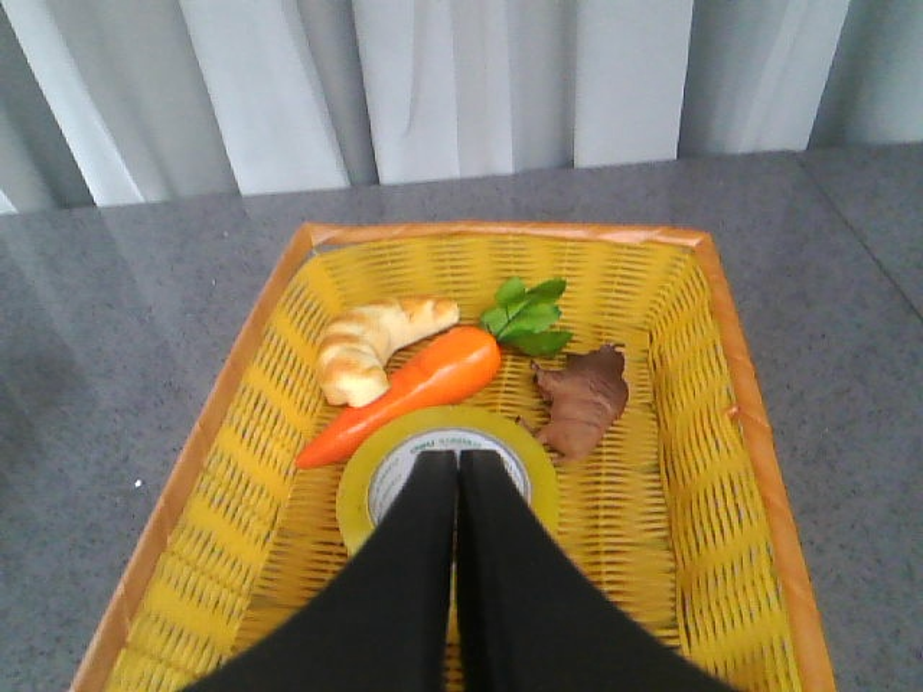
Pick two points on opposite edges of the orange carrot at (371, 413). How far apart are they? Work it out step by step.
Actual size ≈ 13.8 cm
Opposite edges: (299, 455), (496, 342)
Size in the image = sqrt((496 - 299)^2 + (455 - 342)^2) = 227 px
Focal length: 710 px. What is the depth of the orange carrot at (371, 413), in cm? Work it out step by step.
Distance from the camera = focal length * actual size / size in the image = 710 * 13.8 / 227 = 43.2 cm
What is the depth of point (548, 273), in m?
0.49
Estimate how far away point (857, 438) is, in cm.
43.2
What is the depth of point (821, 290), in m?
0.53
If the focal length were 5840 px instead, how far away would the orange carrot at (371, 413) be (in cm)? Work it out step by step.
Distance from the camera = focal length * actual size / size in the image = 5840 * 13.8 / 227 = 355.0 cm
